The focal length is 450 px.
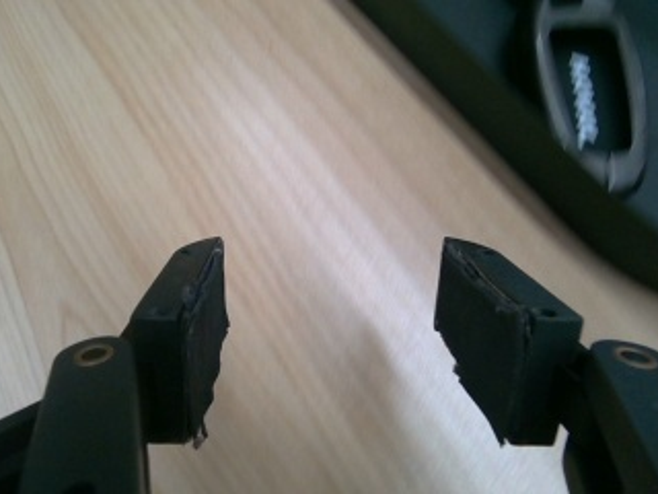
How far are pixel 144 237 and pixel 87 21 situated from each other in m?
0.113

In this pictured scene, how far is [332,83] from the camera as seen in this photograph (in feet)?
0.614

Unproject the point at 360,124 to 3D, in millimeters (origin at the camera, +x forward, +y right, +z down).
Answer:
(181, 12, -49)

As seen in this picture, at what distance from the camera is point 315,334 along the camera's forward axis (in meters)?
0.154

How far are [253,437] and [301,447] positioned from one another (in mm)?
16

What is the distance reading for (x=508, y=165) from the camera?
175mm

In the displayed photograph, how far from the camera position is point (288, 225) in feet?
0.546

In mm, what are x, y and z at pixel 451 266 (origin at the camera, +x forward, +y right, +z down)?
(98, 26, 4)

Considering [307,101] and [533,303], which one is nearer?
[533,303]

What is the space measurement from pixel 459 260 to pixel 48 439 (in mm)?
77

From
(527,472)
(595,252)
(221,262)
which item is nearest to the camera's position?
(221,262)

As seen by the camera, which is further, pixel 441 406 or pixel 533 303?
pixel 441 406

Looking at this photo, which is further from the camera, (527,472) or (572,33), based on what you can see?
(572,33)

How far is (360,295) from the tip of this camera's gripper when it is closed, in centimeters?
4.9

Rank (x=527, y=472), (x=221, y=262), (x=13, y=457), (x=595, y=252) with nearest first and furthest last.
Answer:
(x=13, y=457) < (x=221, y=262) < (x=527, y=472) < (x=595, y=252)

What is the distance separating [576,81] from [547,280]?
0.252 ft

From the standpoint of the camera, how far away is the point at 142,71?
0.615 feet

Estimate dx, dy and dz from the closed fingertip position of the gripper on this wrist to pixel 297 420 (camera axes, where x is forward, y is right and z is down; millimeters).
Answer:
(32, -10, 50)

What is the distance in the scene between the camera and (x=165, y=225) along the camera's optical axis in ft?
0.541

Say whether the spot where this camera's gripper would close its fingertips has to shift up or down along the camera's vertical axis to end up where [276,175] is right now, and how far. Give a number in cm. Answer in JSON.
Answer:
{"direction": "up", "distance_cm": 3.4}

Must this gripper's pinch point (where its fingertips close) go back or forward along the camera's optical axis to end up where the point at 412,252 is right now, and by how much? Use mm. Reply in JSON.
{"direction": "forward", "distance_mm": 52}

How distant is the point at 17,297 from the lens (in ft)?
0.506

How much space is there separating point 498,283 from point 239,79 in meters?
0.146

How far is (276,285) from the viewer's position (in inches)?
6.26

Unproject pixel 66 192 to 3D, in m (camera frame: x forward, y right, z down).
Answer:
(0.168, -0.103, -0.022)

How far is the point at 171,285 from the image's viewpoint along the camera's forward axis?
79 millimetres

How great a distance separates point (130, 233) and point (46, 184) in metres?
0.043
